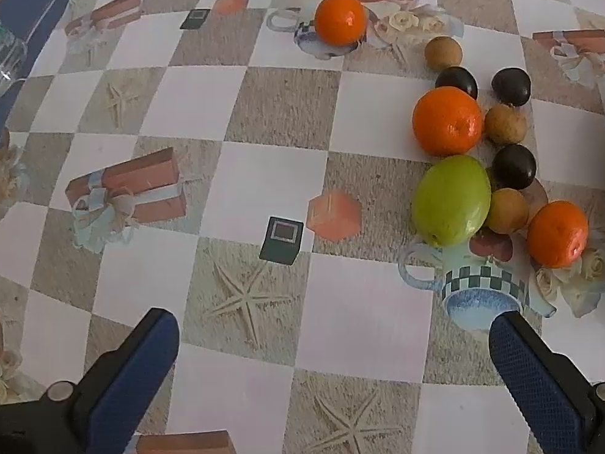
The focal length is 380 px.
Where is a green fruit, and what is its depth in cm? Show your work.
Location: (451, 199)
Endpoints: (432, 165), (470, 235)
Size in the image = √((470 − 432)² + (235 − 165)²) = 80 px
Real size ≈ 4.0 cm
Depth = focal length × real size / size in the image = 380 × 4.0 / 80 = 19.0 cm
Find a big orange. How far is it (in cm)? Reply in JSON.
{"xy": [340, 17], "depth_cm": 22.3}
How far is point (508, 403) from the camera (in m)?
0.165
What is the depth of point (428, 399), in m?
0.170
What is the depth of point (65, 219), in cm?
21.6
